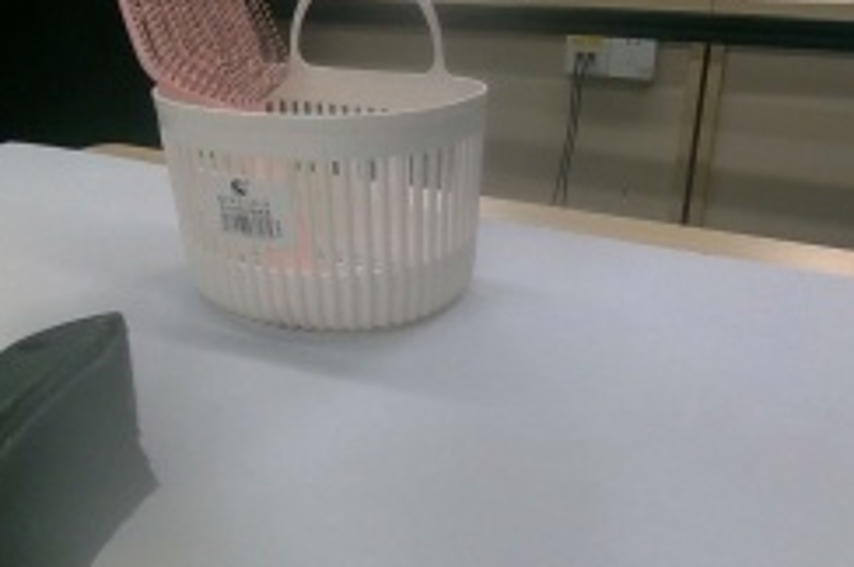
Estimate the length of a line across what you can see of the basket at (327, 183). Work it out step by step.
Real size ≈ 14.5 cm
Opposite edges: (171, 184), (483, 119)
Size in the image = √((483 - 171)² + (184 - 119)²) = 319 px
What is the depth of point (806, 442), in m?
0.27
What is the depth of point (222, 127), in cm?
31.2
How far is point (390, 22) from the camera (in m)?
1.60
